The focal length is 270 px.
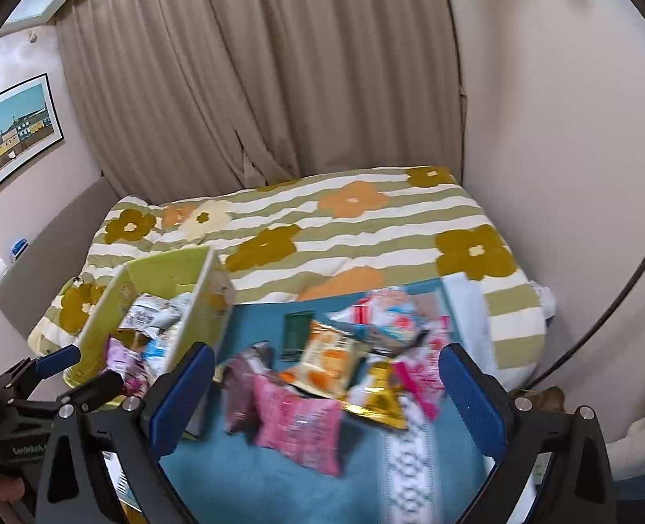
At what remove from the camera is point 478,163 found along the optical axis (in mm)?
1043

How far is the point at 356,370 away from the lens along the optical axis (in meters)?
0.332

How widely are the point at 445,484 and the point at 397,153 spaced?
1.439m

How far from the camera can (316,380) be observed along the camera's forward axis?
0.308 meters

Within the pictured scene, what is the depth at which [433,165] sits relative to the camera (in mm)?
1304

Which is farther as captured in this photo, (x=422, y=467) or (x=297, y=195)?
(x=297, y=195)

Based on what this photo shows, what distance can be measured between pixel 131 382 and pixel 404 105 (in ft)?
4.902

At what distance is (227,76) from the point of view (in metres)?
0.995

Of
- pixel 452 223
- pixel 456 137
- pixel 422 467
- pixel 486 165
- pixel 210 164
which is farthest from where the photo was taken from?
pixel 210 164

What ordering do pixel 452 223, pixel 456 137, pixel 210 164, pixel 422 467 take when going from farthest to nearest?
1. pixel 210 164
2. pixel 456 137
3. pixel 452 223
4. pixel 422 467

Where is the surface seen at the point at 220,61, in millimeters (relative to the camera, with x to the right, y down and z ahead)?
(-483, -952, 939)

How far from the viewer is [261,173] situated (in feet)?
4.456

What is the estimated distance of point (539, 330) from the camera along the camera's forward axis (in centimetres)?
48.3

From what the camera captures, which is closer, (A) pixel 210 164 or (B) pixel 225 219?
(B) pixel 225 219

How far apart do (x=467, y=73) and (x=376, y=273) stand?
109.5cm

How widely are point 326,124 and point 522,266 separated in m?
1.111

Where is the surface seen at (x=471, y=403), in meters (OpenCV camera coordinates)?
(0.055, 0.051, 0.077)

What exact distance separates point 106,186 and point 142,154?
0.324 m

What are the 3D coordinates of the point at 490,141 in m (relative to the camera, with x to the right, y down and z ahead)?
(0.714, -0.522, 0.893)

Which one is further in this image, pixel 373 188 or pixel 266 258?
pixel 373 188

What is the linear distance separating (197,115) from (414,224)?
1188 millimetres

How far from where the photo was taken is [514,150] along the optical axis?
74.8 centimetres

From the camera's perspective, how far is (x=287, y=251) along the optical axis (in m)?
0.878
